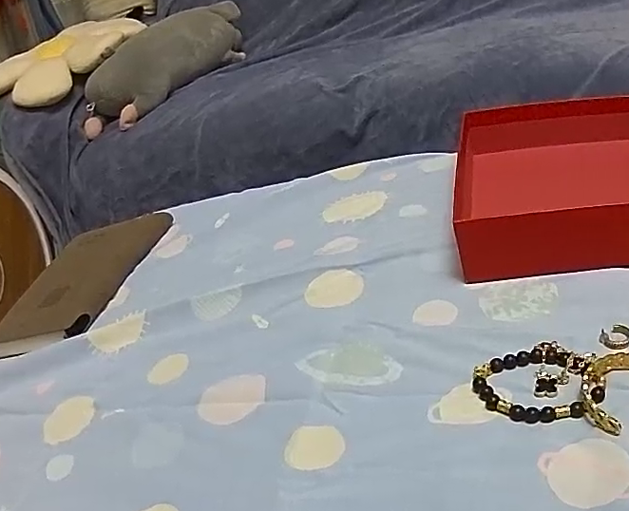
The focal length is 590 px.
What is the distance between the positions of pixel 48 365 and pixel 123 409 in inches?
5.61

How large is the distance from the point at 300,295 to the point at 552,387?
0.214 meters

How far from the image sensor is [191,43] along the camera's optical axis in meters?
1.366

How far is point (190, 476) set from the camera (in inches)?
12.78

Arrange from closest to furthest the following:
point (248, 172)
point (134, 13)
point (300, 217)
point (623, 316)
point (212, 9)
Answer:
point (623, 316) → point (300, 217) → point (248, 172) → point (212, 9) → point (134, 13)

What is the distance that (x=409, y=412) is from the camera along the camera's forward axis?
0.311 metres

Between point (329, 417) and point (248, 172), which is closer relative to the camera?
point (329, 417)

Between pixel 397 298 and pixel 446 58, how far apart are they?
734mm

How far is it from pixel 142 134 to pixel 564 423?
1.137m

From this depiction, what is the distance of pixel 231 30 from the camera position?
4.870ft

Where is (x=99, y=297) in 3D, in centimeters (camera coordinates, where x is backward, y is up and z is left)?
(-55.4, -3.0, 21.3)

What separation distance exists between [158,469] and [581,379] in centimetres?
25.7

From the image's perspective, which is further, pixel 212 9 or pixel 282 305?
pixel 212 9

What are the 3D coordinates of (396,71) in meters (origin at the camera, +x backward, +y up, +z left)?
(-1.040, 0.339, -0.131)

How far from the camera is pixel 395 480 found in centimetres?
27.4

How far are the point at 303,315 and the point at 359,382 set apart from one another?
0.093 m

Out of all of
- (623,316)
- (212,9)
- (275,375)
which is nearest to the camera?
(623,316)

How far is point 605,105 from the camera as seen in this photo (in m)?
0.529

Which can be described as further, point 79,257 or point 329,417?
point 79,257

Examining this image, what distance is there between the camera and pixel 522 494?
9.51 inches

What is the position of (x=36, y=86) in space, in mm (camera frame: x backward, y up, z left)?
(-1279, 434, 687)

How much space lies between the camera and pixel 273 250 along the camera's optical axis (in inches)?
20.94

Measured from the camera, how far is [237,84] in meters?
1.231
